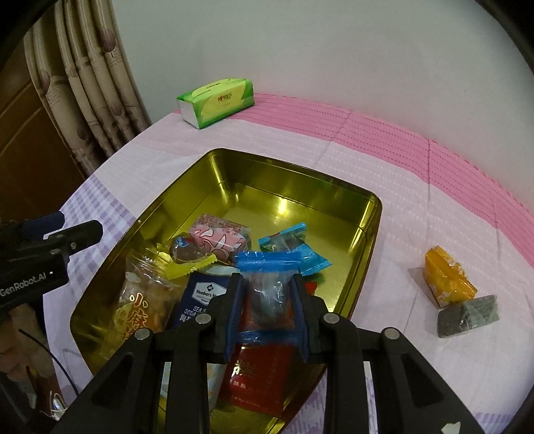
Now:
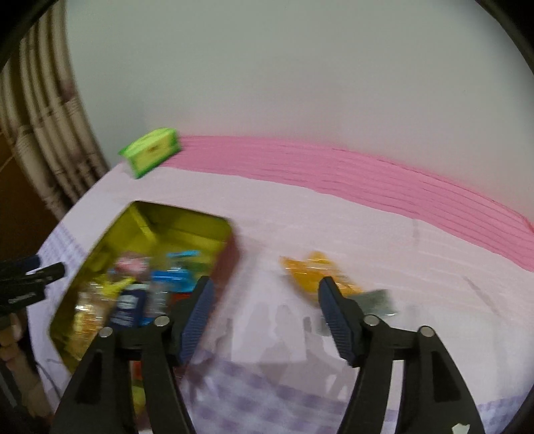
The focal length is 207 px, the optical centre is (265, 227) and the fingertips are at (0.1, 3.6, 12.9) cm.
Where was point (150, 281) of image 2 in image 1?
[244, 262]
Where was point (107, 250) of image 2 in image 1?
[164, 211]
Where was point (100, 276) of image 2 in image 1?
[153, 246]
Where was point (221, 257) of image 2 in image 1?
[365, 240]
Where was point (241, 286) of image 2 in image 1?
[368, 276]
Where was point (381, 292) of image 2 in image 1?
[492, 298]
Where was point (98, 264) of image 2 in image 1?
[151, 229]
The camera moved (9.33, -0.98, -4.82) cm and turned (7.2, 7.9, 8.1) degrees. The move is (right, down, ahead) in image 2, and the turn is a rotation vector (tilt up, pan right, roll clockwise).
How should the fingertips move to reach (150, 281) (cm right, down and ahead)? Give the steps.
In image 1: (244, 262)
Lens distortion: too large to triangulate
Estimated depth ~ 18.3 cm
Right of the camera ~ -11.7 cm
Down from the camera ~ 5.6 cm
From the fingertips = (right, down, depth) - fingertips = (-11.7, 5.6, 18.3) - (0.1, 3.6, 12.9) = (-11.8, 2.0, 5.4) cm
Would the fingertips close on that exact spot? no
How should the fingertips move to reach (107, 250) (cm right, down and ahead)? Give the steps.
In image 1: (164, 211)
Lens distortion: too large to triangulate
Estimated depth ~ 21.5 cm
Right of the camera ~ -21.1 cm
Down from the camera ~ 3.1 cm
From the fingertips = (right, down, depth) - fingertips = (-21.1, 3.1, 21.5) - (0.1, 3.6, 12.9) = (-21.2, -0.5, 8.6) cm
Would the fingertips close on that exact spot? no
